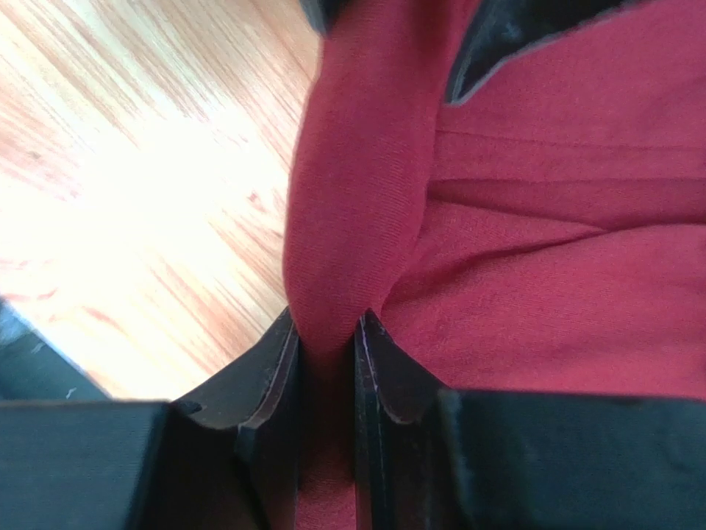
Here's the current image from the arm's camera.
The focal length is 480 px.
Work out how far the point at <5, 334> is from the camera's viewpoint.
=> 16 cm
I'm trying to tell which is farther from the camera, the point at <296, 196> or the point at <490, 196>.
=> The point at <490, 196>
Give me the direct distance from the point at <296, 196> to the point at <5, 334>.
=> 12 cm
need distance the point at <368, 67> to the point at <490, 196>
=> 6 cm
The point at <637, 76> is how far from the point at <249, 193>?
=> 13 cm
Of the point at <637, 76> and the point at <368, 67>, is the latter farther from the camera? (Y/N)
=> N
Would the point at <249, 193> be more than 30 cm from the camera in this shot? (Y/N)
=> N
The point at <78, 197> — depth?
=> 14 cm
